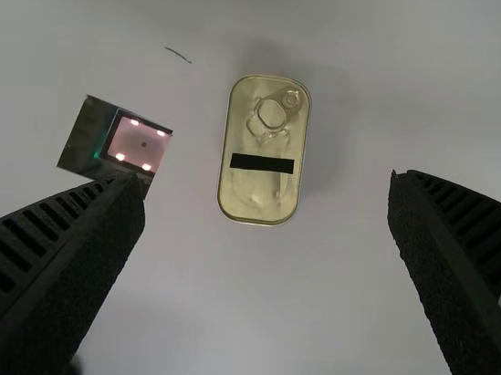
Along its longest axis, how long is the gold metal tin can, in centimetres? It comes to about 10.1 centimeters.
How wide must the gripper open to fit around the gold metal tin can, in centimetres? Around 5.5 centimeters, I'd say.
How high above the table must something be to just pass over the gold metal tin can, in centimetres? It reaches 5.1 centimeters.
